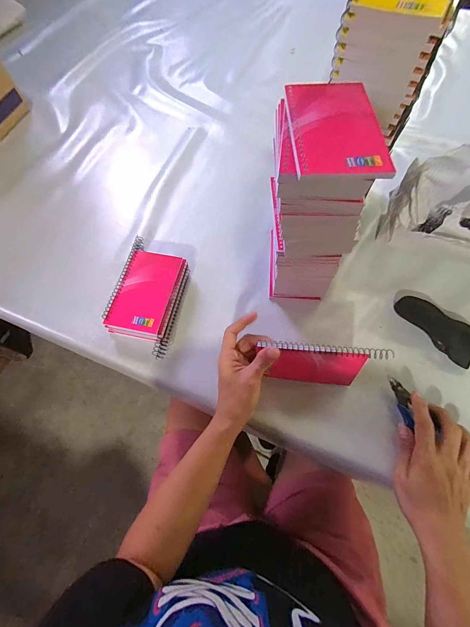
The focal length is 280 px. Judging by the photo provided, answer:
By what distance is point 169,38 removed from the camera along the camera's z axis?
0.78 meters

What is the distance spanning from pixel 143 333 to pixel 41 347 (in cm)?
105.0

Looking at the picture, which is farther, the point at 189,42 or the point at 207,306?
the point at 189,42

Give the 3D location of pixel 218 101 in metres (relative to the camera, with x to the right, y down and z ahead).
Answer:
(-0.041, -0.506, 0.661)

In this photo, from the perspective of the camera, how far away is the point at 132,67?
2.346 feet

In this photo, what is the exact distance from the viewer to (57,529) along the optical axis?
1.00 m

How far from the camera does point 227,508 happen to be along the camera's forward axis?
1.486ft

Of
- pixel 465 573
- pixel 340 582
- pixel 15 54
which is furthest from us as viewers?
pixel 15 54

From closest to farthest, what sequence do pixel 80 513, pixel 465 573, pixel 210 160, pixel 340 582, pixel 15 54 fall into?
pixel 465 573
pixel 340 582
pixel 210 160
pixel 15 54
pixel 80 513

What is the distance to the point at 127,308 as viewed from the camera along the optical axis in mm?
402

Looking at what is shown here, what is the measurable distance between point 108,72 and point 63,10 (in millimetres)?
369

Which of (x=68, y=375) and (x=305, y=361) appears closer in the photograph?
(x=305, y=361)

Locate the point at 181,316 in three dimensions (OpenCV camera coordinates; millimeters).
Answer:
(-85, 5, 437)

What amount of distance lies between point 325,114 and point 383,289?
0.914 feet

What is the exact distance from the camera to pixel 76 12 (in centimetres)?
82.4

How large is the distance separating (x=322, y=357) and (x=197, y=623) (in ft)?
0.85

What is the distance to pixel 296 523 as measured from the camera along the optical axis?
1.448 feet

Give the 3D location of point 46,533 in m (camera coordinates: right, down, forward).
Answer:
(-0.669, 0.780, 0.988)

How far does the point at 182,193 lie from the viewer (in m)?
0.54

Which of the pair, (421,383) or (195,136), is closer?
(421,383)

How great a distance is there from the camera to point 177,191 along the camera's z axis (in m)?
0.54

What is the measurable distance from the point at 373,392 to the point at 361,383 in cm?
1.9

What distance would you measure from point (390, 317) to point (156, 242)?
0.40 meters
